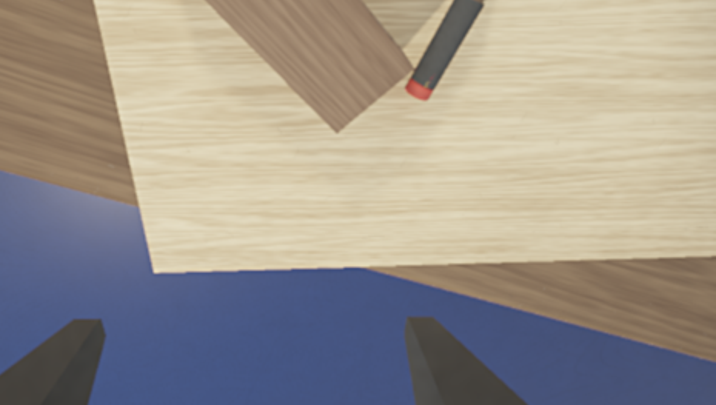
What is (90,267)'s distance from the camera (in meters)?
1.41

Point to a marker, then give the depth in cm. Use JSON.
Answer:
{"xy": [451, 33], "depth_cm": 30.1}

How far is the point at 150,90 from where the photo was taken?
0.31 metres

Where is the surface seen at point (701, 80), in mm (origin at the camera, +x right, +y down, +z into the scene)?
(215, -77, 359)

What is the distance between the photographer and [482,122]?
0.35 meters

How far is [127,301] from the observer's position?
1497mm

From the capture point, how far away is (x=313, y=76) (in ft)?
0.93

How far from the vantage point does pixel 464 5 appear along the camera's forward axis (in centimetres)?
29.4

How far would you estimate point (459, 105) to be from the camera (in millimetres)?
344

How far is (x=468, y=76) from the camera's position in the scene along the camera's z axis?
33.4 centimetres
